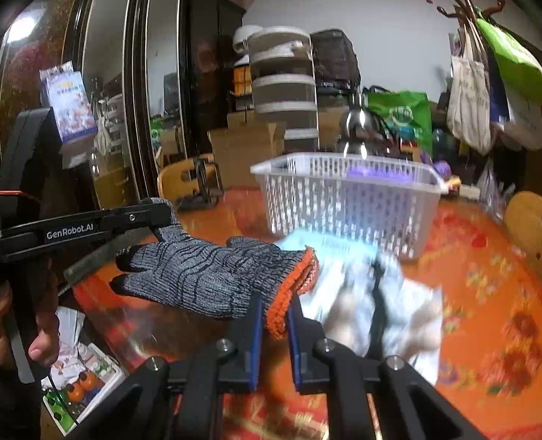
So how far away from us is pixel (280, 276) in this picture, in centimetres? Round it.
13 cm
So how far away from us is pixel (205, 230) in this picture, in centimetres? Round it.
47 cm
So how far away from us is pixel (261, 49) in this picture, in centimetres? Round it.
66 cm
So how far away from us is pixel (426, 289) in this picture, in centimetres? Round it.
21 cm
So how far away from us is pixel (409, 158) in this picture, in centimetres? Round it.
71 cm
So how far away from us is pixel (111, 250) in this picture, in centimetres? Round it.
42 cm
